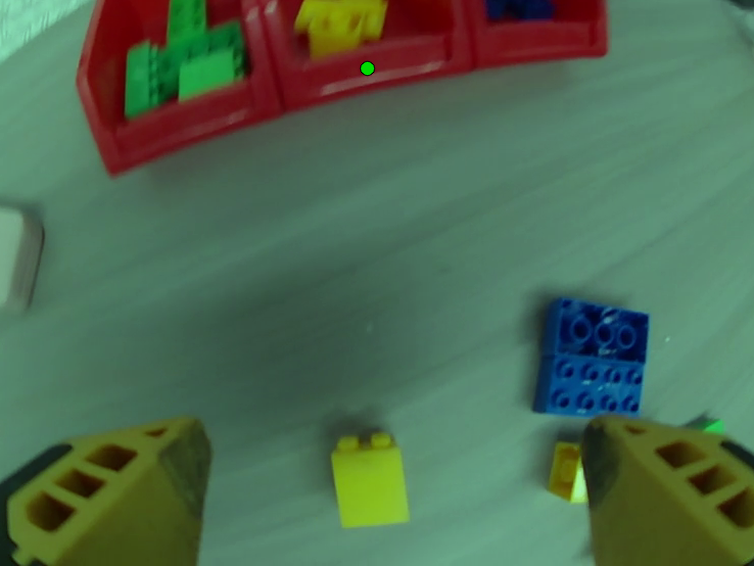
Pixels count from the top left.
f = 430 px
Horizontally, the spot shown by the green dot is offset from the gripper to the left.
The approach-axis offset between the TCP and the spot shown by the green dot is twenty centimetres.
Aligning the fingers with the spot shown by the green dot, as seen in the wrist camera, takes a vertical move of seven centimetres up.
